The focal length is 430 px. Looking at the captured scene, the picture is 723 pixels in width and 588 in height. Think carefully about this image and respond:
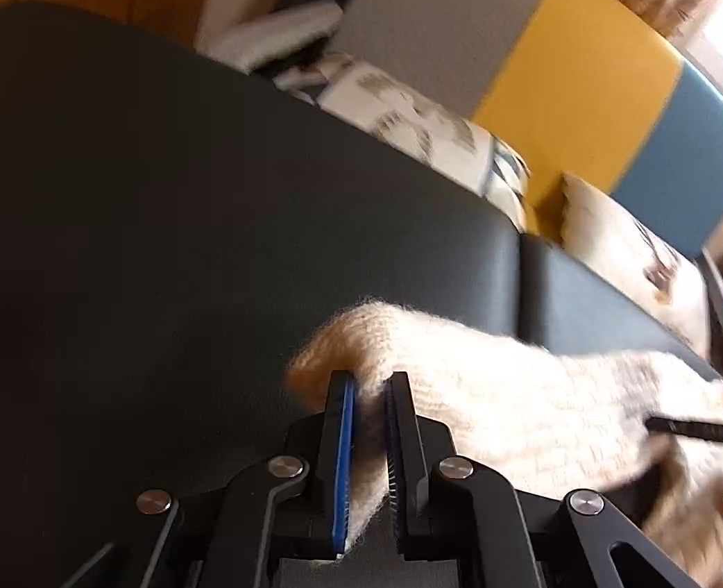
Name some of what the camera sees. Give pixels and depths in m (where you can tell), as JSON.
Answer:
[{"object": "black table", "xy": [90, 210], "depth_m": 0.264}, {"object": "sweater", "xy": [506, 393]}]

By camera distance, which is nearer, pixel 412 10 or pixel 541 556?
pixel 541 556

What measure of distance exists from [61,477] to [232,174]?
273 millimetres

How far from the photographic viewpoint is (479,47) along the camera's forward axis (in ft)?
2.647

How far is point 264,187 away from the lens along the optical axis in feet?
1.159

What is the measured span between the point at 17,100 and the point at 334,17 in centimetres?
74.0

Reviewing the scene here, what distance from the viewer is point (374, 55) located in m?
0.872

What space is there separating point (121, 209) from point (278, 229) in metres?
0.125

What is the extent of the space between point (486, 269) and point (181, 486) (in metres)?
0.328

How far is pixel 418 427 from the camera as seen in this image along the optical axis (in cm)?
10.1

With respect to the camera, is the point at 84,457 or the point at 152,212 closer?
the point at 84,457

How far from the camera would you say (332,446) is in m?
0.091

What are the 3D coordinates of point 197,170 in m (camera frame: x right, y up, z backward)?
(-0.140, 0.103, -0.333)

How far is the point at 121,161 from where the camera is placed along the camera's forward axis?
1.000 ft

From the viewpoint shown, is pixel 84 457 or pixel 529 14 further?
pixel 529 14

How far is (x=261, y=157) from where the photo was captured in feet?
1.236

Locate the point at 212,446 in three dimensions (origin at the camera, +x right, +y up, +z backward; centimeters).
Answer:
(-8.0, -8.3, -21.1)

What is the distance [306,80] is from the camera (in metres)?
0.697
